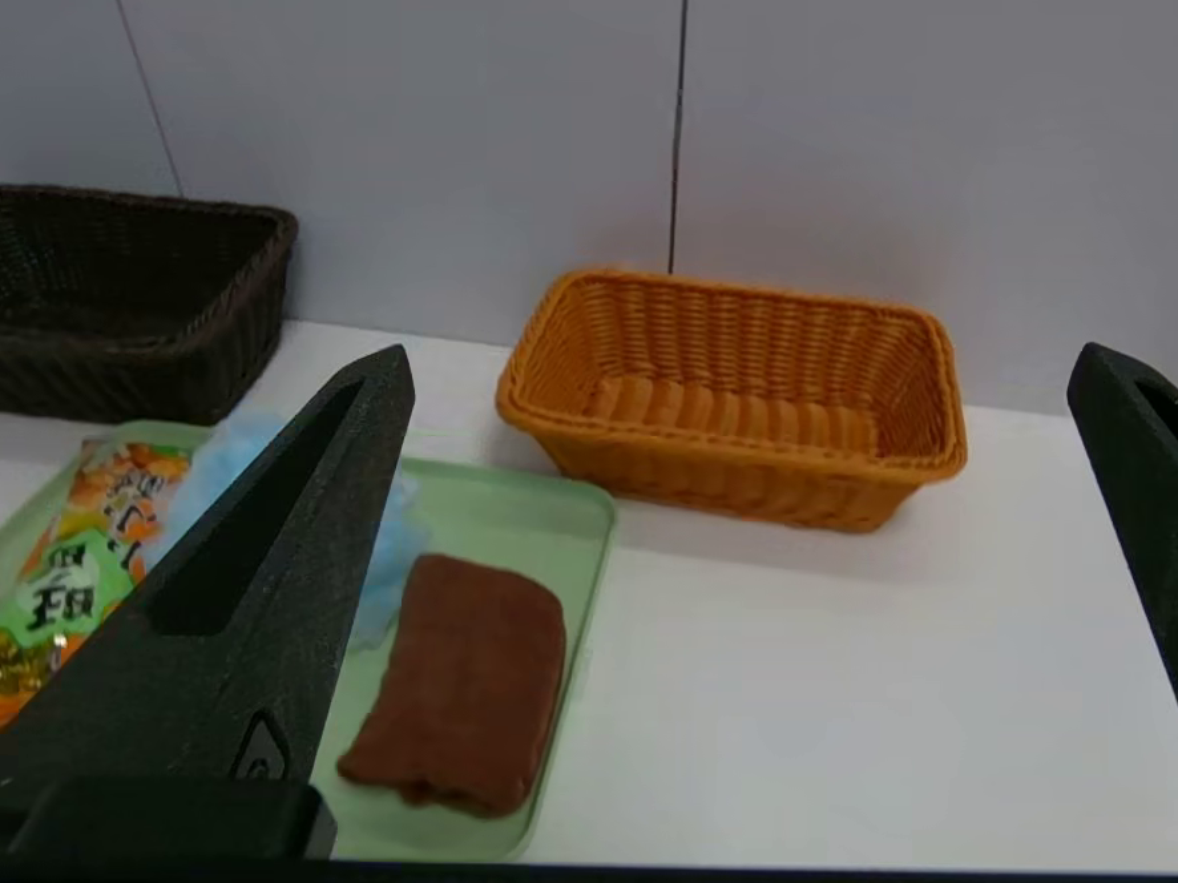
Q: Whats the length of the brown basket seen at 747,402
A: about 28.9 centimetres
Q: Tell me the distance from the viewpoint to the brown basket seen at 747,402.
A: about 67.7 centimetres
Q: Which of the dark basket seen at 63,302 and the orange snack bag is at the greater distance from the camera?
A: the dark basket
